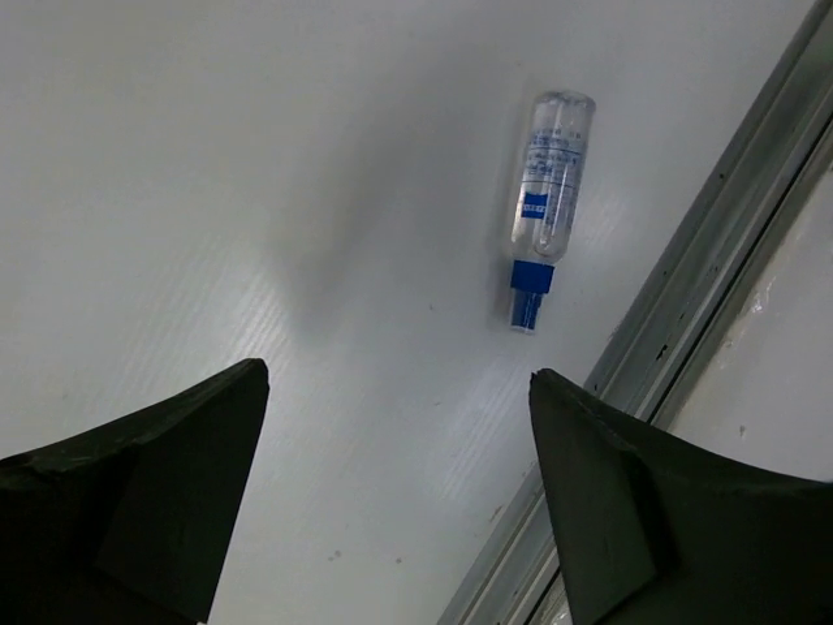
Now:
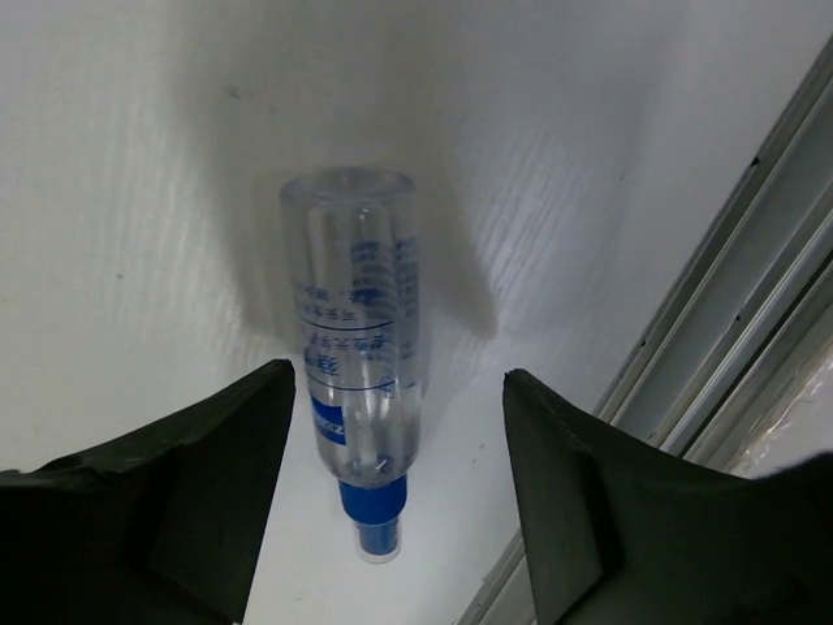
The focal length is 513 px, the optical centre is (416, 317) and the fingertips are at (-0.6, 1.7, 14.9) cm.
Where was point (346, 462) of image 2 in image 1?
[538, 236]
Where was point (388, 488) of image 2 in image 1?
[548, 268]
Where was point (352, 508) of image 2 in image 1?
[522, 280]
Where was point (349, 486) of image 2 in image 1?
[525, 262]
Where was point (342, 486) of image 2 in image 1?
[518, 264]
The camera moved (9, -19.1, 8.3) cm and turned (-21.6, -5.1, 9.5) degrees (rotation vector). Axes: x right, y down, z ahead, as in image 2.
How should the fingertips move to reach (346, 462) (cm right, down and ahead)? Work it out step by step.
Same point in image 1: (538, 236)
Lens distortion: small
Without the rotation = (538, 236) rotated by (21.6, 5.1, -9.5) degrees = (575, -20)
Disparity in y = -20 - 462 = -482 px
Pixels from centre = -20 - 317 = -337 px
Depth = (focal length * move down - pixels from centre * move ahead) / disparity = (513 * (-19.1) - (-337) * 8.3) / (-482) = (-9798.3 - (-2797.1)) / (-482) = -7001.2 / (-482) = 14.5 cm
Right of the camera = (x - centre x) * depth / focal length = (346 - 416) * 14.5 / 513 = -2.0 cm
Down from the camera = (y - centre y) * depth / focal length = (462 - 317) * 14.5 / 513 = 4.1 cm
Offset = (right, down, depth) - fingertips = (-2.0, 4.1, 14.5) - (-0.6, 1.7, 14.9) = (-1.4, 2.4, -0.4) cm
If I closed now, would that point be between the fingertips? maybe
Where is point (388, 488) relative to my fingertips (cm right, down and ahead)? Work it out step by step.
Same point in image 1: (548, 268)
Lens distortion: small
Without the rotation = (548, 268) rotated by (21.6, 5.1, -9.5) degrees = (590, 21)
Disparity in y = 21 - 488 = -467 px
Pixels from centre = 21 - 317 = -296 px
Depth = (focal length * move down - pixels from centre * move ahead) / disparity = (513 * (-19.1) - (-296) * 8.3) / (-467) = (-9798.3 - (-2456.8)) / (-467) = -7341.5 / (-467) = 15.7 cm
Right of the camera = (x - centre x) * depth / focal length = (388 - 416) * 15.7 / 513 = -0.9 cm
Down from the camera = (y - centre y) * depth / focal length = (488 - 317) * 15.7 / 513 = 5.2 cm
Offset = (right, down, depth) - fingertips = (-0.9, 5.2, 15.7) - (-0.6, 1.7, 14.9) = (-0.3, 3.5, 0.8) cm
If I closed now, would that point be between the fingertips? no
